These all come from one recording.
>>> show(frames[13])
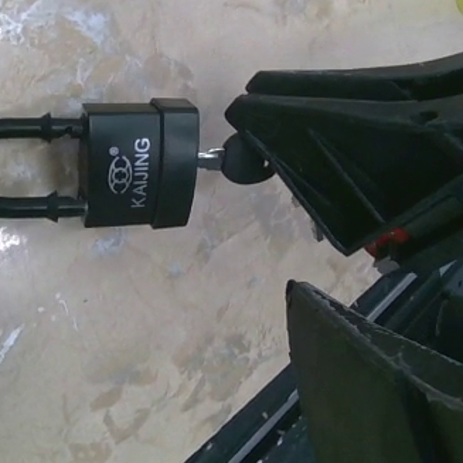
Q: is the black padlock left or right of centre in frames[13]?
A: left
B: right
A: A
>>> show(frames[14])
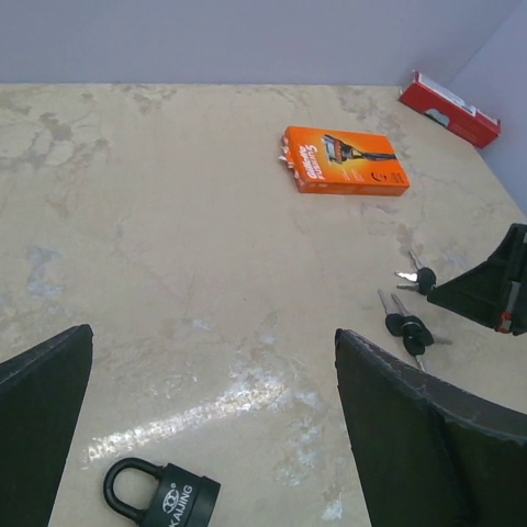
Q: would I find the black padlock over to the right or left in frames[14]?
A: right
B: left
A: B
